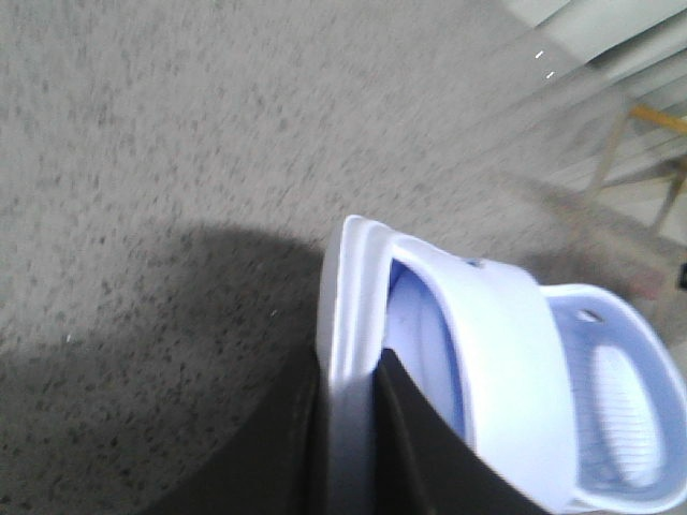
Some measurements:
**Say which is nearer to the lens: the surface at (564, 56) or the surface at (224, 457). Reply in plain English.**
It's the surface at (224, 457).

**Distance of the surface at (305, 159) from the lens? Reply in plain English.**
About 26.5 cm.

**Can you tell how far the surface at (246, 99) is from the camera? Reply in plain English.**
The camera is 25.0 cm from the surface at (246, 99).

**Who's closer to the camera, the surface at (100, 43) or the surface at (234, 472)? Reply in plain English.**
The surface at (234, 472) is in front.

